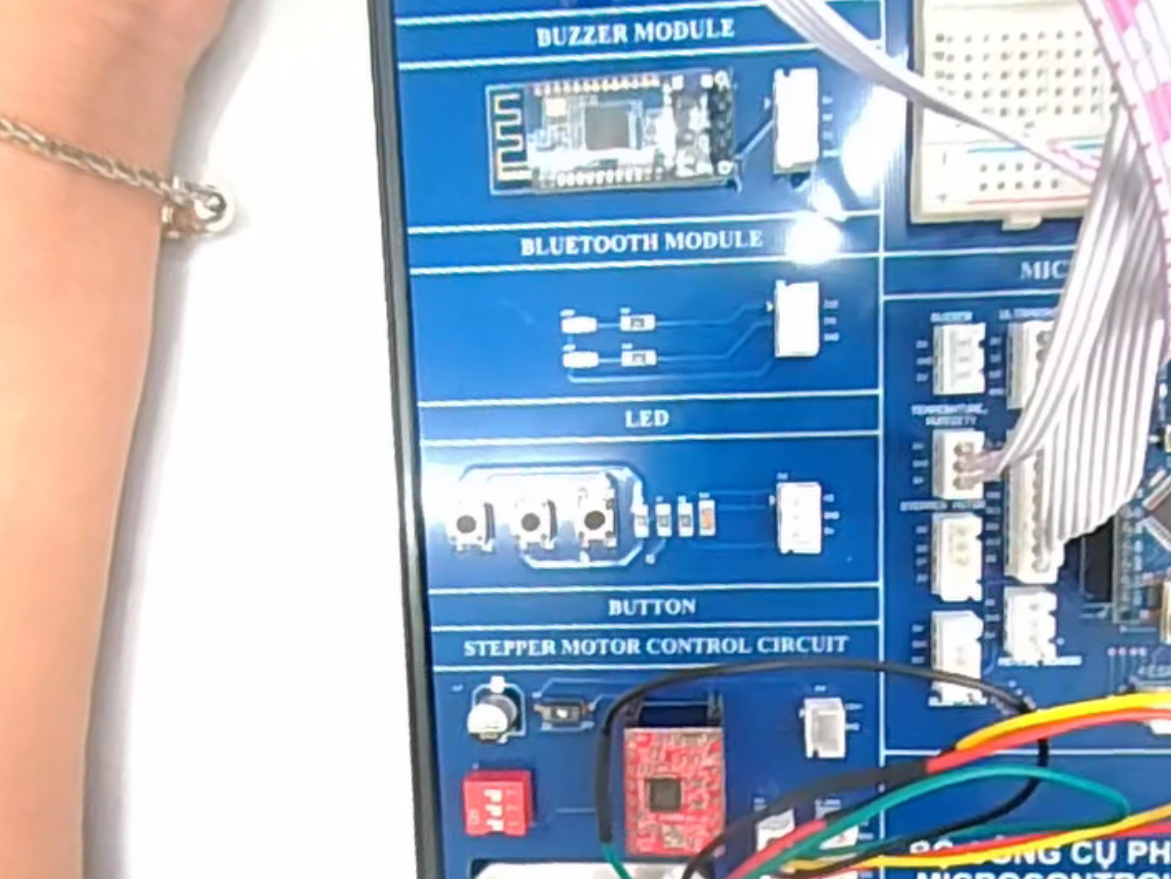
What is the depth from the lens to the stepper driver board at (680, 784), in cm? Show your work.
Edge pixels: (673, 727), (673, 858)
True size parallel to the image plane: about 2.1 cm
Size in pixels = 858 - 727 = 131 px
Focal length: about 1000 px
Distance from the camera = focal length * true size / size in pixels = 1000 * 2.1 / 131 = 16.0 cm
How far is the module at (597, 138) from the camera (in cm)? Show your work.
Edge pixels: (488, 140), (734, 126)
True size parallel to the image plane: about 3.7 cm
Size in pixels = sqrt((734 - 488)^2 + (140 - 126)^2) = 246 px
Distance from the camera = focal length * true size / size in pixels = 1000 * 3.7 / 246 = 15.0 cm
